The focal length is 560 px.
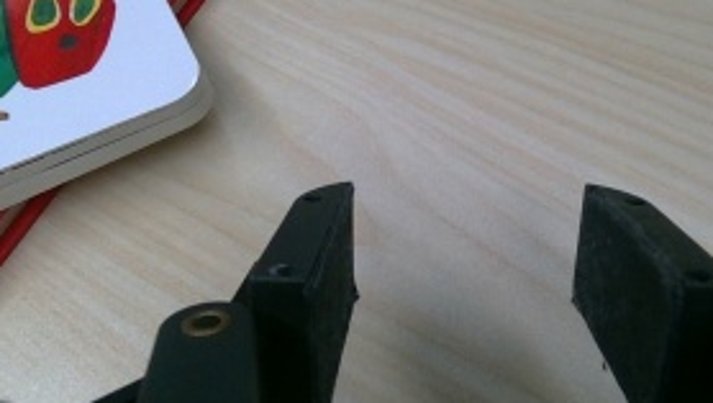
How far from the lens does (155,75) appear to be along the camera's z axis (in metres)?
0.139

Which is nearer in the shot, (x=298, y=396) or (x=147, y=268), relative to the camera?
(x=298, y=396)

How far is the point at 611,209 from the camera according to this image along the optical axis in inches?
3.22

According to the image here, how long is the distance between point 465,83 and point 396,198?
42 millimetres

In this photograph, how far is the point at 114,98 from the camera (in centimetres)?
13.6

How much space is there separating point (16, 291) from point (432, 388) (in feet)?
0.330

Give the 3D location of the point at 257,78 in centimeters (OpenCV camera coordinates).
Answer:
(-2.8, -3.6, 16.4)

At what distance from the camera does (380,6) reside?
0.569 ft

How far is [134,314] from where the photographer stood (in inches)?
5.32

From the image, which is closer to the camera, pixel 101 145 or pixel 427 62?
pixel 101 145

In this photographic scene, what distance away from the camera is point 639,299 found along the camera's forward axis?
73 mm

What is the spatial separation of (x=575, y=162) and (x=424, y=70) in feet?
0.166

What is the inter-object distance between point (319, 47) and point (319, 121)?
27mm

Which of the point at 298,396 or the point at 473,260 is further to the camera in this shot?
the point at 473,260

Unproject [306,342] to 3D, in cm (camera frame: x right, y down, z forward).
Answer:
(-0.6, 1.7, 7.0)

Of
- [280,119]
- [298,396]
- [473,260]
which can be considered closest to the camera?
[298,396]

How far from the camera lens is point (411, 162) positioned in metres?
0.146

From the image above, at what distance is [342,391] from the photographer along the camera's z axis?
4.81 inches

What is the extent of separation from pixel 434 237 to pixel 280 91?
2.46 inches

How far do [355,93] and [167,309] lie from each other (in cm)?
7.4

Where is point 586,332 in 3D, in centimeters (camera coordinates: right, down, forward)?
(5.2, 3.0, 12.2)

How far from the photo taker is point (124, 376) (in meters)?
0.129

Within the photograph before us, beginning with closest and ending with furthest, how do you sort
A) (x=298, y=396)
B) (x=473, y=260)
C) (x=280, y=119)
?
(x=298, y=396)
(x=473, y=260)
(x=280, y=119)
